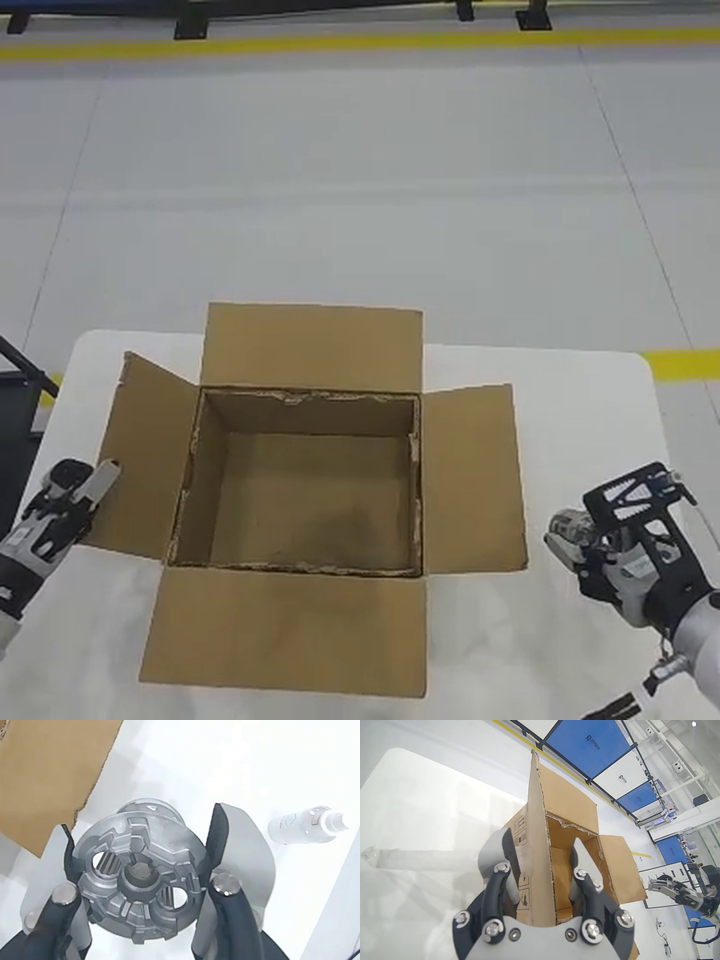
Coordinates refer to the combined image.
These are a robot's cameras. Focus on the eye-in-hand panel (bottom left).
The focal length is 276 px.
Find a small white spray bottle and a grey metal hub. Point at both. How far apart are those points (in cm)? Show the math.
Small white spray bottle: pixel (307, 825), depth ≈ 28.4 cm
Grey metal hub: pixel (138, 876), depth ≈ 11.7 cm
Gap in the image plane ≈ 16.9 cm
Depth gap = 28.4 - 11.7 = 16.7 cm
Straight-line distance = √(gap in the image plane² + depth gap²) = √(16.9² + 16.7²) = 23.8 cm
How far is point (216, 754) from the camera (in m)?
0.383
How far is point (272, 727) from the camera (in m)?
0.381
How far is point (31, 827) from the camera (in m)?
0.224
